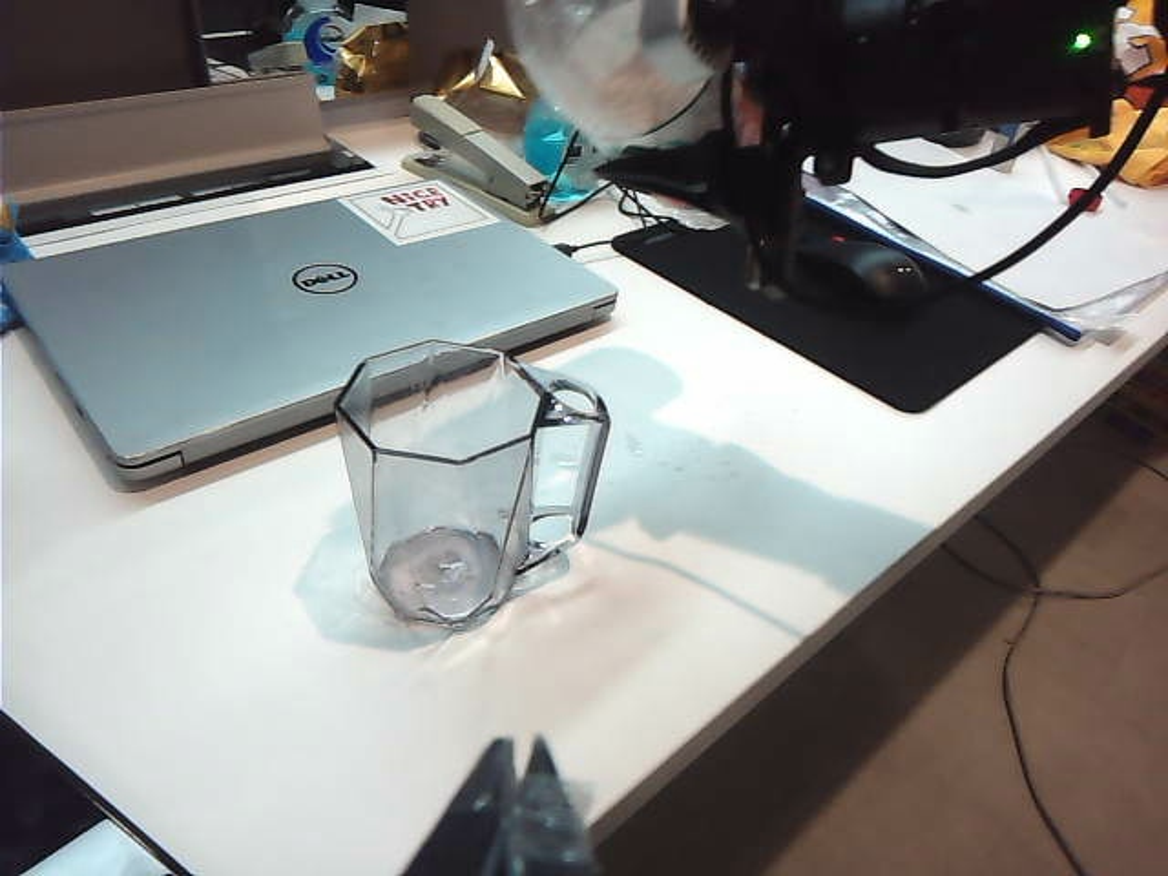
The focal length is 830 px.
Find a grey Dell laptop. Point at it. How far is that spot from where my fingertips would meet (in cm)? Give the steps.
Where the fingertips would meet: at (518, 772), depth ≈ 9.5 cm
Grey Dell laptop: at (208, 338), depth ≈ 47.2 cm
Forward = object depth - fingertip depth = 47.2 - 9.5 = 37.7 cm
Right of the fingertips ≈ -21.2 cm
Down from the fingertips ≈ -9.6 cm
Straight-line distance = sqrt(forward^2 + right^2 + down^2) = sqrt(37.7^2 + (-21.2)^2 + (-9.6)^2) = 44.3 cm
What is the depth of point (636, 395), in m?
0.511
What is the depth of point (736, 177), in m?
0.324
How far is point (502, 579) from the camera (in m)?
0.355
